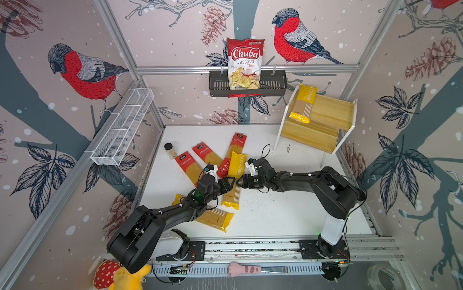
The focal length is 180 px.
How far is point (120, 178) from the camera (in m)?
0.851
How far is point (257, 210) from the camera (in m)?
0.862
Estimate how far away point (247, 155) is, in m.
1.058
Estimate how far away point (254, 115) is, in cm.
122.7
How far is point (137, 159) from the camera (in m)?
0.987
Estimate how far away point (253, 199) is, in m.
0.894
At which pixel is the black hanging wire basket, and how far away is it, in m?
(273, 83), 0.962 m
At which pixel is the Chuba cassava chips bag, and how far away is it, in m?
(244, 68), 0.878 m
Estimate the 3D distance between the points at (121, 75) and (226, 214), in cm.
85.3
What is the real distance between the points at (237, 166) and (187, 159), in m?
0.297
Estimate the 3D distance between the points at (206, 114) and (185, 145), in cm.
26.2
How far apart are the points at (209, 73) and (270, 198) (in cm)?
72.2
